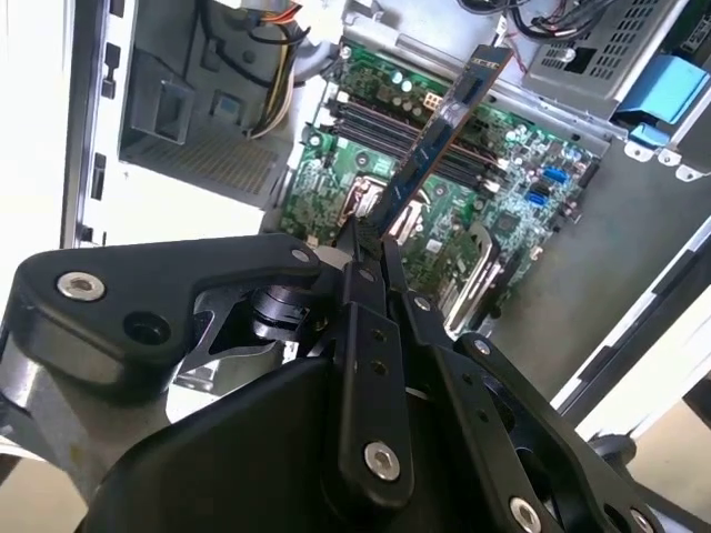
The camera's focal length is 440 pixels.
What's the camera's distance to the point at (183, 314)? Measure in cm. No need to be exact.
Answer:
Its depth is about 7 cm.
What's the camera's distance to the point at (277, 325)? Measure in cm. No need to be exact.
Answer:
Its depth is about 11 cm.
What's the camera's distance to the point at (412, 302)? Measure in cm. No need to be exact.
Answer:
Its depth is about 13 cm.
